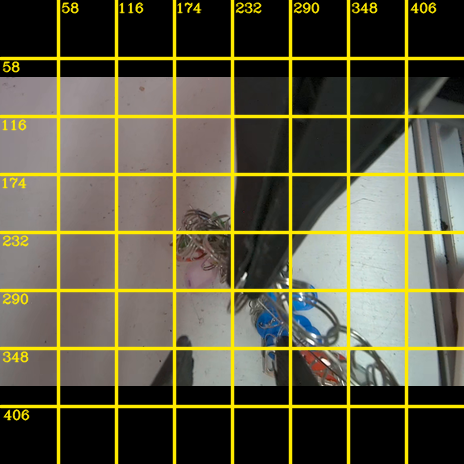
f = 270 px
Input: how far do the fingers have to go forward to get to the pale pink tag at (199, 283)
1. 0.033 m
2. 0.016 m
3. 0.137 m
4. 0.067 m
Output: 3. 0.137 m
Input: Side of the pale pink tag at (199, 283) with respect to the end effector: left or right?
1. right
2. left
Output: 2. left
